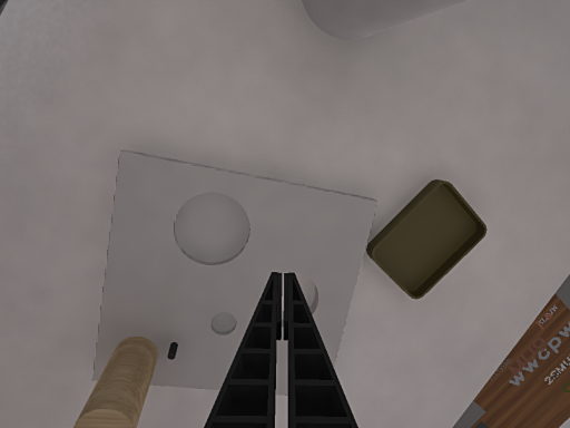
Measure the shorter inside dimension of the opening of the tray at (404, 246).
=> about 5.0 centimeters
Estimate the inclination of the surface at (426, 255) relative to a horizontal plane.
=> about 0 deg
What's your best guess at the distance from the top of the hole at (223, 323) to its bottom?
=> about 0.4 centimeters
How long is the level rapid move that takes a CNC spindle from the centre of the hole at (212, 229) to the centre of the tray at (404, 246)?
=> about 14.4 centimeters
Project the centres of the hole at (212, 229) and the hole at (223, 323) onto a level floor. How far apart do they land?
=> about 6.3 centimeters
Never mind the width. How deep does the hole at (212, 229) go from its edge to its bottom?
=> about 0.5 centimeters
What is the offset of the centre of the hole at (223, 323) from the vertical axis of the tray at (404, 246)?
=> about 14.7 centimeters
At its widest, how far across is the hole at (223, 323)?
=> about 1.6 centimeters
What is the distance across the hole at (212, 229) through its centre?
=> about 4.5 centimeters
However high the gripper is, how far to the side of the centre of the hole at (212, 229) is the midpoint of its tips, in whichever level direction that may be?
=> about 3.1 centimeters
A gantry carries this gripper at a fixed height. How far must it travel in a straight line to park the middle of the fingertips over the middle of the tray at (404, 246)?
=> about 11.3 centimeters
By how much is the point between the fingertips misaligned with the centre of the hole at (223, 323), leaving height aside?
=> about 6.8 centimeters
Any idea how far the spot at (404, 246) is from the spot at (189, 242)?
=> about 14.4 centimeters
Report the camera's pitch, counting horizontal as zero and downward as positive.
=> about 74 deg
